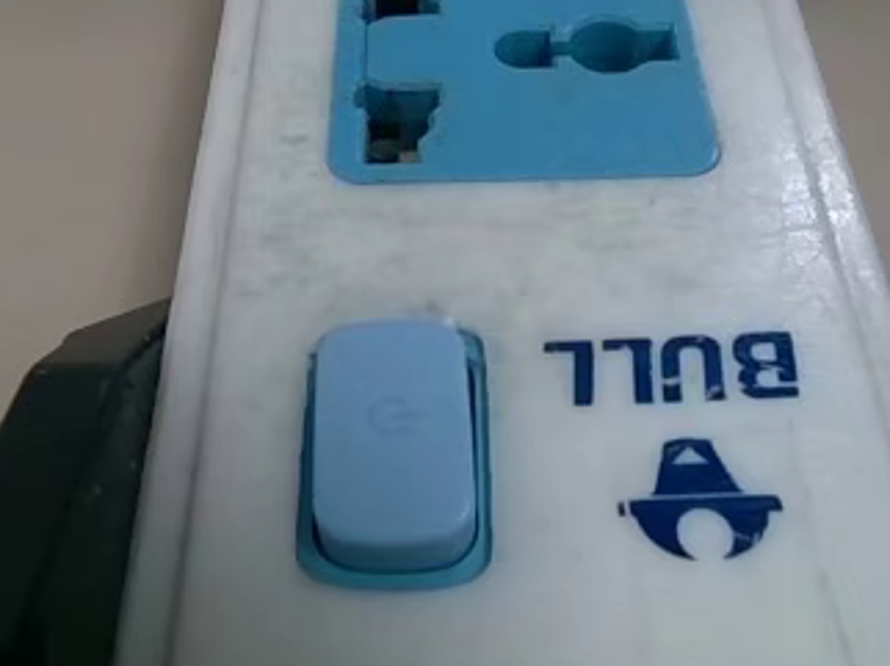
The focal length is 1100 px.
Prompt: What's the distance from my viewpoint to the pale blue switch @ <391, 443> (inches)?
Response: 2.8 inches

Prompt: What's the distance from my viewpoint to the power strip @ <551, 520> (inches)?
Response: 2.8 inches

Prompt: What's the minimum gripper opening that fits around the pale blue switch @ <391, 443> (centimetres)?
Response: 1.1 centimetres

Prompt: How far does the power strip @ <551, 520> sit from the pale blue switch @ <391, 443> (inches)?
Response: 0.5 inches

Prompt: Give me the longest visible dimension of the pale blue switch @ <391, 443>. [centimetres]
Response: 1.7 centimetres

